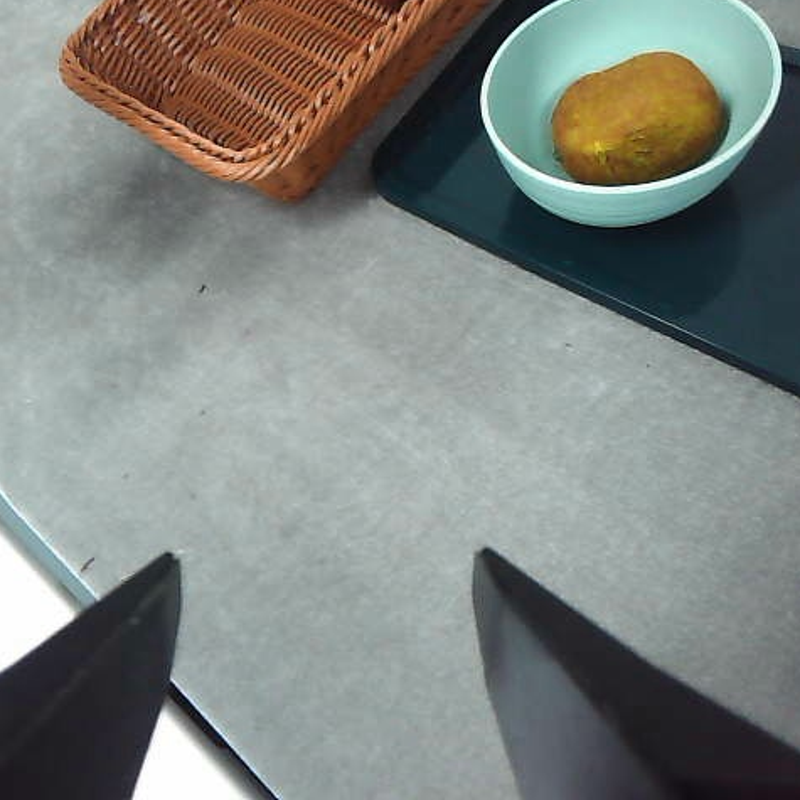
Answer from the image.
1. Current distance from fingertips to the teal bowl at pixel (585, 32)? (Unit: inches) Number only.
13.7
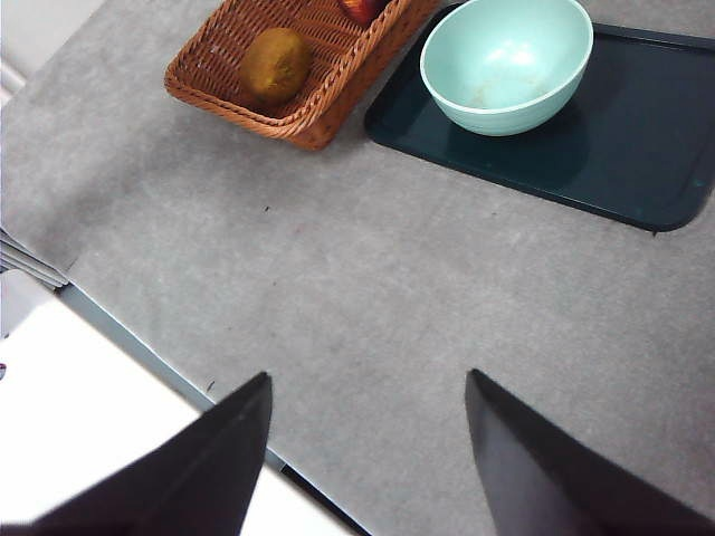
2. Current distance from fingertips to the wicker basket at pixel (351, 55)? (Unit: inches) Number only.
13.7
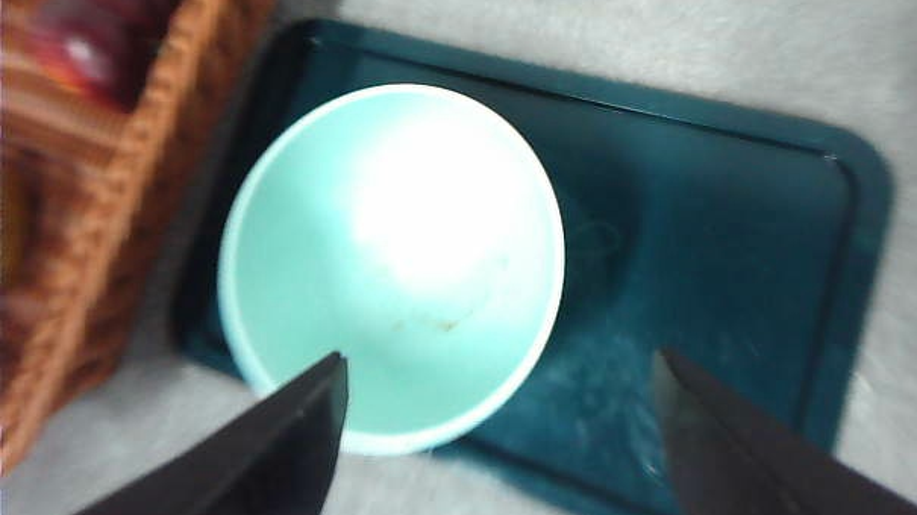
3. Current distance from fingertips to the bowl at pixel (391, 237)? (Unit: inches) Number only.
6.8
